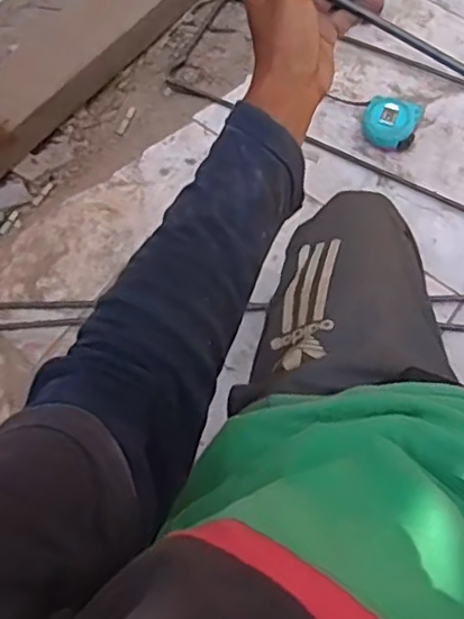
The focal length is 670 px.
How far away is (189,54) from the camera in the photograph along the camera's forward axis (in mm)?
1083

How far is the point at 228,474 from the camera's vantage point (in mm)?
505

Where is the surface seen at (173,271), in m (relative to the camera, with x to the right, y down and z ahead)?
(-0.035, -0.027, 0.438)

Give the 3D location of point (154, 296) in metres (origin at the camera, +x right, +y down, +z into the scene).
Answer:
(-0.046, -0.011, 0.437)

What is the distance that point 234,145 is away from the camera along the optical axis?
1.473 ft

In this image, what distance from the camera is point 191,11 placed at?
1091 millimetres

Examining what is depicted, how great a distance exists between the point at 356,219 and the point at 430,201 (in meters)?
0.210

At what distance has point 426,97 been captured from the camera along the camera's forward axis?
3.145ft

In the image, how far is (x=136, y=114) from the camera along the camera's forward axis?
3.489 ft

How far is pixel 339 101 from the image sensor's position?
0.993 meters

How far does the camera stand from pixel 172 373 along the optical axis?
0.427 m

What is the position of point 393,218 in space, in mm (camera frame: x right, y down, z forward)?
(196, -110, 787)

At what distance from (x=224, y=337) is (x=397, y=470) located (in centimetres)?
14.0

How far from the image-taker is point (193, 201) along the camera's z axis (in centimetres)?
44.8
